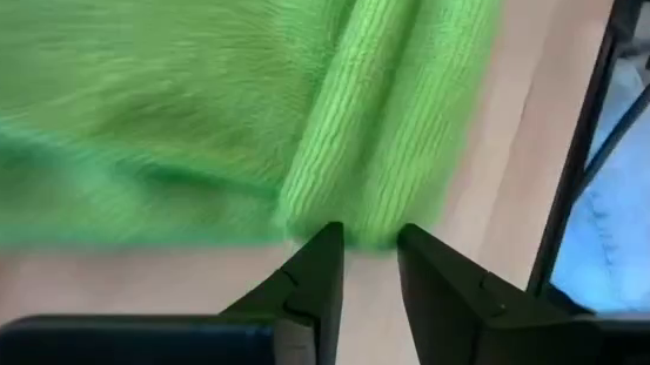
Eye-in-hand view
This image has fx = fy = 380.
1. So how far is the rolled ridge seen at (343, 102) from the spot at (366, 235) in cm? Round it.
about 4cm
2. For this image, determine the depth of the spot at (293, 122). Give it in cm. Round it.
about 11cm
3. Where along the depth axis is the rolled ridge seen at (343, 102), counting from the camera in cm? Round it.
about 11cm
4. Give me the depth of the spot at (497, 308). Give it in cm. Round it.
about 6cm
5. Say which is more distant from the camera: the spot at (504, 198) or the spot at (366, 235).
the spot at (504, 198)
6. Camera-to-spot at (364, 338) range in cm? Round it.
about 15cm
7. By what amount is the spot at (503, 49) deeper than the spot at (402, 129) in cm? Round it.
about 4cm
